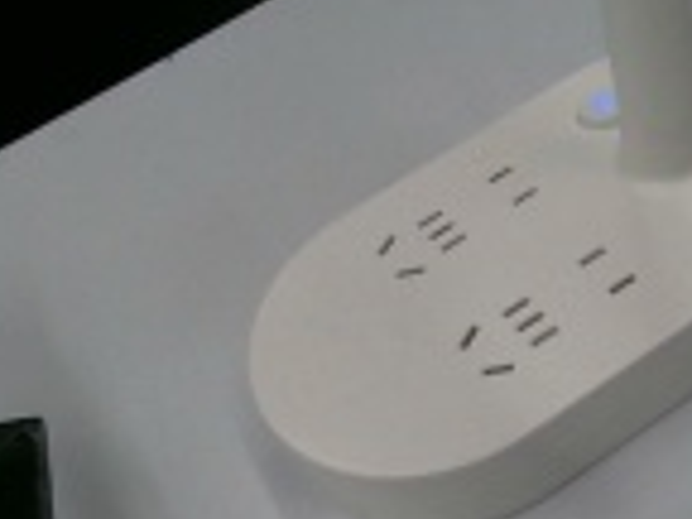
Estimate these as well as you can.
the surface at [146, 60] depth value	52.0cm
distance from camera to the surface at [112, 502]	30.8cm
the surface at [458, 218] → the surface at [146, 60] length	27.0cm
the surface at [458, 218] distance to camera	29.5cm
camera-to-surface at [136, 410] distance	33.0cm
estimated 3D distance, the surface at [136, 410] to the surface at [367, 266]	9.1cm
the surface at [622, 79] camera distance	26.1cm
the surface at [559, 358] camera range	25.1cm
